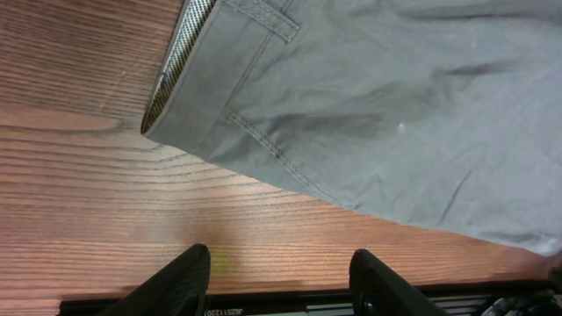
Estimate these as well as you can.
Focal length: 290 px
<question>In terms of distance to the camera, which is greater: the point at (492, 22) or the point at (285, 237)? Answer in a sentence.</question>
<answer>It would be the point at (285, 237).</answer>
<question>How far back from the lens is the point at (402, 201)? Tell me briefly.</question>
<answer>Looks like 29.3 cm.</answer>
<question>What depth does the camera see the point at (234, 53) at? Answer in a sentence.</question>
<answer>It's roughly 18.0 cm from the lens.</answer>
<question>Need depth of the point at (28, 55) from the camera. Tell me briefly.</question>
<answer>Approximately 15.9 cm.</answer>
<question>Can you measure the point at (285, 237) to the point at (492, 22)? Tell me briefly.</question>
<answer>Looks like 24.6 cm.</answer>
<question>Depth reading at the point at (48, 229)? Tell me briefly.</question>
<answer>Depth: 22.8 cm.</answer>
